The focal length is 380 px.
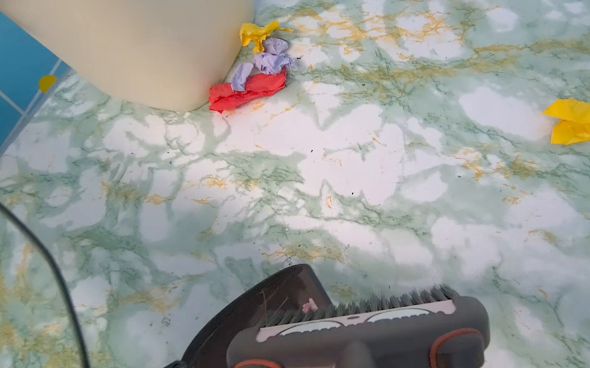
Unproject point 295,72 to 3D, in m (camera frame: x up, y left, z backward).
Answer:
(0.114, -0.006, -0.435)

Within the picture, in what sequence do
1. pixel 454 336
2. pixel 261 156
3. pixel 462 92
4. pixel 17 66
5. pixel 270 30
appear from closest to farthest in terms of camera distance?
pixel 454 336 → pixel 462 92 → pixel 261 156 → pixel 270 30 → pixel 17 66

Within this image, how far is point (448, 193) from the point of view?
0.307m

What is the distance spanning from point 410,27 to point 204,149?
25.2 centimetres

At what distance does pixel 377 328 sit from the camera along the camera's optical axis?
0.580 feet

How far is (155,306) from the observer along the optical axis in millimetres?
366

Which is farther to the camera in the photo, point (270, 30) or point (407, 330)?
point (270, 30)

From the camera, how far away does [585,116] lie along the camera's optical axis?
0.915 ft

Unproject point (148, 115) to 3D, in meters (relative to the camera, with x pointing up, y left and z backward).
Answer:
(0.074, 0.168, -0.490)

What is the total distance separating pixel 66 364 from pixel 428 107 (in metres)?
0.410

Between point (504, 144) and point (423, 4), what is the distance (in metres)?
0.186

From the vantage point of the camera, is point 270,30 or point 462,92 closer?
point 462,92

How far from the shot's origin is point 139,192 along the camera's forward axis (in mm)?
439

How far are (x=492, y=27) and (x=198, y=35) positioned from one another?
295 mm

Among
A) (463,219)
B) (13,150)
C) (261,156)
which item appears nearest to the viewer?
(463,219)

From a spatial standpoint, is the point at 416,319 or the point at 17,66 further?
the point at 17,66

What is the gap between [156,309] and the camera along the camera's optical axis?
0.364 metres

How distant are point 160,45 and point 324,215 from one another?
8.58 inches

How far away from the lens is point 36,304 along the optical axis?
421 millimetres

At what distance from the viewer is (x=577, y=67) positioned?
314 millimetres

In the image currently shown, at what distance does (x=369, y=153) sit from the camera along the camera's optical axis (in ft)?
1.162

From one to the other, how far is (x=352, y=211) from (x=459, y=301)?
15.6cm

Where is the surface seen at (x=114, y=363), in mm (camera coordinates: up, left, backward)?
(-155, 160, -355)
